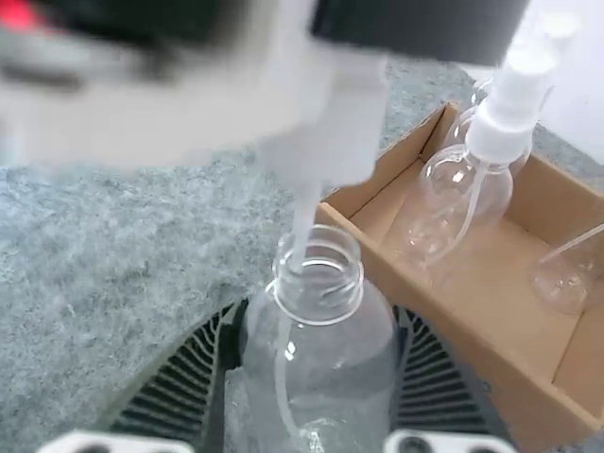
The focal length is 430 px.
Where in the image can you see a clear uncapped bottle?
(316, 339)

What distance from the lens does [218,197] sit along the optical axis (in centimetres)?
31.3

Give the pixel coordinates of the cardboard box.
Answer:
(480, 355)

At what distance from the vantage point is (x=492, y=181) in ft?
0.70

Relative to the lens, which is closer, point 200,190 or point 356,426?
point 356,426

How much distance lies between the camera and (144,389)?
92 millimetres

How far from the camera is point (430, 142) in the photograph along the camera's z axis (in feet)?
1.23

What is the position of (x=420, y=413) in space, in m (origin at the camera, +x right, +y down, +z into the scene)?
(0.024, 0.038, 0.086)

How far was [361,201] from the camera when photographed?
1.073 ft

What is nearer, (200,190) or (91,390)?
(91,390)

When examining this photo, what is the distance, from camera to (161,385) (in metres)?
0.09

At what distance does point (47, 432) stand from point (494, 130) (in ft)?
0.82

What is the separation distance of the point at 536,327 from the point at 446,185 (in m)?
0.15

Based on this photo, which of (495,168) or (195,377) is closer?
(195,377)

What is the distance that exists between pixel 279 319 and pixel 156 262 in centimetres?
17.7

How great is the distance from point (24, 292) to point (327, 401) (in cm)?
20.8

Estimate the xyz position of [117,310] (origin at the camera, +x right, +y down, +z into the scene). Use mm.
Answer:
(-105, 48, 246)

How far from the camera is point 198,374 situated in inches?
3.91

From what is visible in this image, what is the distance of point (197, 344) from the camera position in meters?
0.11
